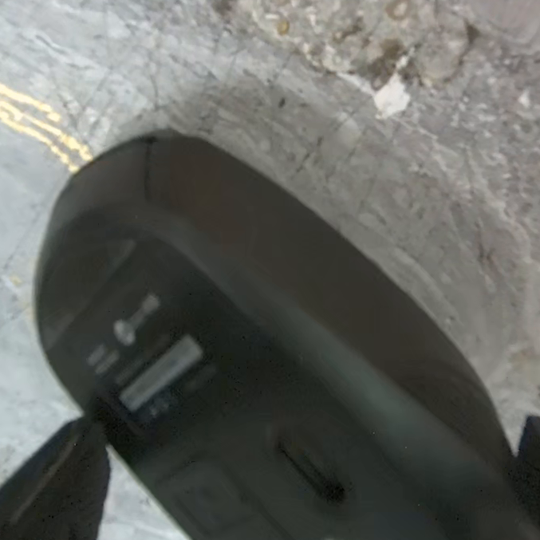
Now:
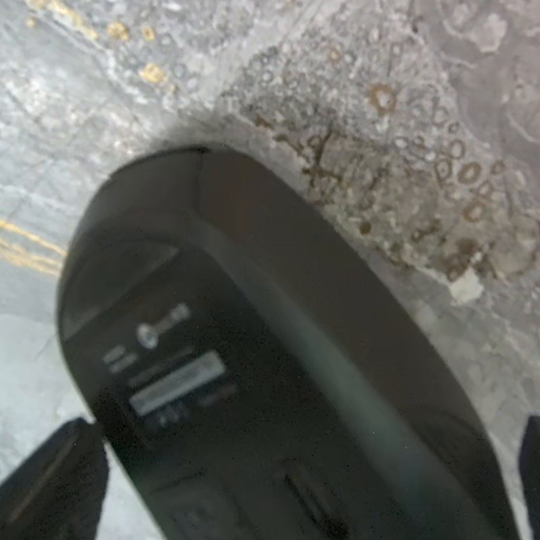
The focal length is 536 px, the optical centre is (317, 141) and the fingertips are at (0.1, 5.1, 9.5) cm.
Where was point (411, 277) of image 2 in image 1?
[332, 85]
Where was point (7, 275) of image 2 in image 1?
out of view
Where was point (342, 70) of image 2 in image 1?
out of view
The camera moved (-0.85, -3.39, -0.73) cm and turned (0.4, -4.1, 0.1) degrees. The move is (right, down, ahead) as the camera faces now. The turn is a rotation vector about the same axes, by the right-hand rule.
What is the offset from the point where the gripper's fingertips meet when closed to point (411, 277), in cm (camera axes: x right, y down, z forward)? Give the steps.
Match in image 1: (332, 85)
Lens distortion: small
Corrected for the turn = (332, 85) rotated by (-0.4, 4.1, -0.1) degrees = (370, 88)
Parallax in y = 88 - 277 = -189 px
Pixels from centre = 88 - 141 = -53 px
Depth = (focal length · move down - pixels from centre · move ahead) / parallax = (536 · (-3.39) - (-53) · (-0.73)) / (-189) = (-1817.04 - 38.69) / (-189) = -1855.73 / (-189) = 9.8 cm
Right of the camera ≈ 1.7 cm
Down from the camera ≈ 2.3 cm
Offset = (right, down, depth) - fingertips = (1.7, 2.3, 9.8) - (0.1, 5.1, 9.5) = (1.6, -2.8, 0.3) cm
Between the fingers? no
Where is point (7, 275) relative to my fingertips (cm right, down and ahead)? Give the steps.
Match in image 1: out of view, so can't triangulate
Estimated depth ≈ 10.8 cm
Right of the camera ≈ -6.2 cm
Down from the camera ≈ 2.5 cm
Offset = (right, down, depth) - fingertips = (-6.2, 2.5, 10.8) - (0.1, 5.1, 9.5) = (-6.3, -2.6, 1.3) cm
Between the fingers? no
